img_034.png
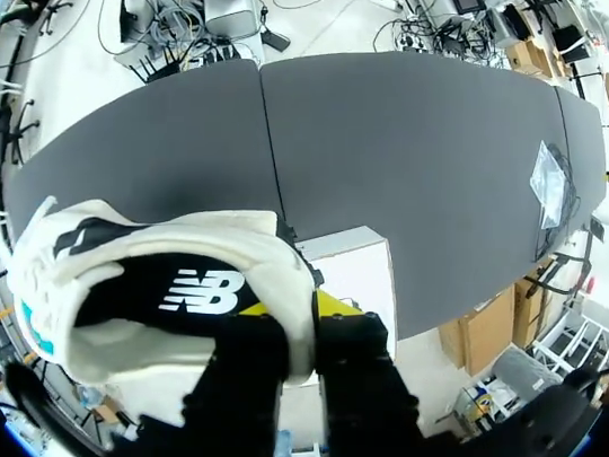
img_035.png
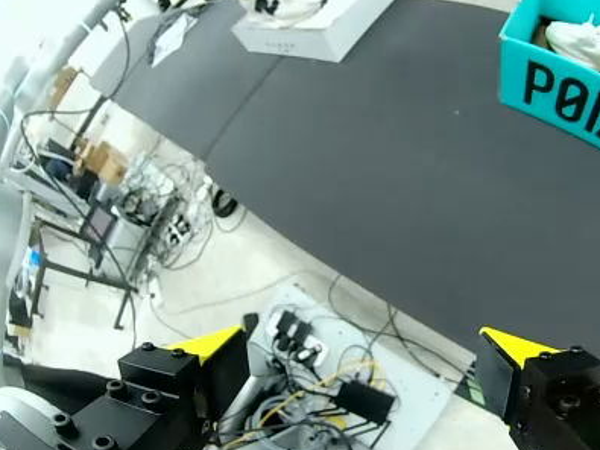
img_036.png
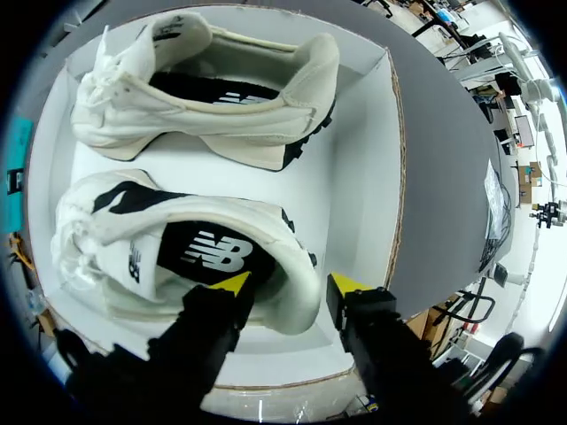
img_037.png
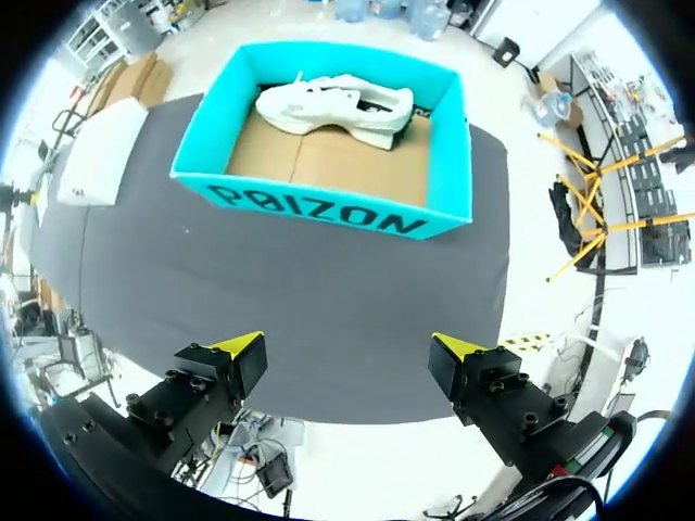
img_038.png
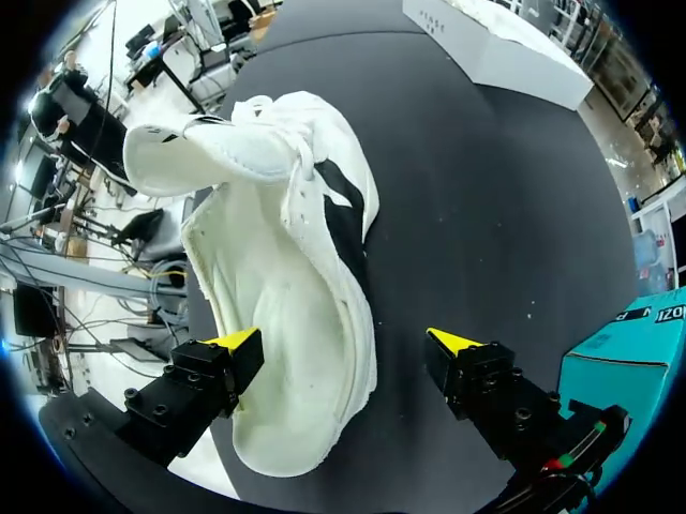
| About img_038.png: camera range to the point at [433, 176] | 20 centimeters |
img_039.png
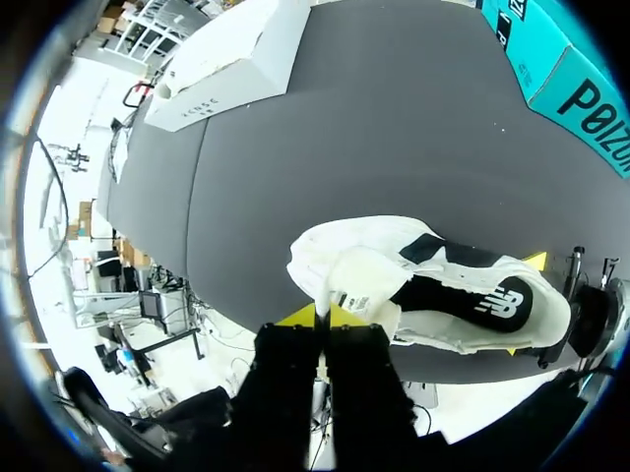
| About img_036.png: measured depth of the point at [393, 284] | 25 centimeters |
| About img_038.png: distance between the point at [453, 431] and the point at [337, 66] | 48 centimeters |
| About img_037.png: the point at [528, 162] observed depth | 132 centimeters |
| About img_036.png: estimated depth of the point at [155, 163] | 16 centimeters |
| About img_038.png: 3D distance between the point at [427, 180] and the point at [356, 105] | 13 centimeters |
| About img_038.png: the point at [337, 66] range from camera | 26 centimeters |
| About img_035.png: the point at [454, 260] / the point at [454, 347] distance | 72 centimeters |
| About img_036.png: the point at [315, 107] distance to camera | 11 centimeters |
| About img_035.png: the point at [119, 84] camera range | 153 centimeters |
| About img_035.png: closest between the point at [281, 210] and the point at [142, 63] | The point at [281, 210] |
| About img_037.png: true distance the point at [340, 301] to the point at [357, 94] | 36 centimeters |
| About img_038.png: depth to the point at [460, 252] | 18 centimeters |
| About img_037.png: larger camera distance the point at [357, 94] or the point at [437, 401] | The point at [437, 401] |
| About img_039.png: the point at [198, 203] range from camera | 35 centimeters |
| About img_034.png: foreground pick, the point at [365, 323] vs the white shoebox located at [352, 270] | The point at [365, 323] |
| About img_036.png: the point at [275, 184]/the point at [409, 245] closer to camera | The point at [275, 184] |
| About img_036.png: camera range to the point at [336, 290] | 10 centimeters |
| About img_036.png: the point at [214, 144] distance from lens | 17 centimeters |
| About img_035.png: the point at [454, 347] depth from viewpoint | 97 centimeters |
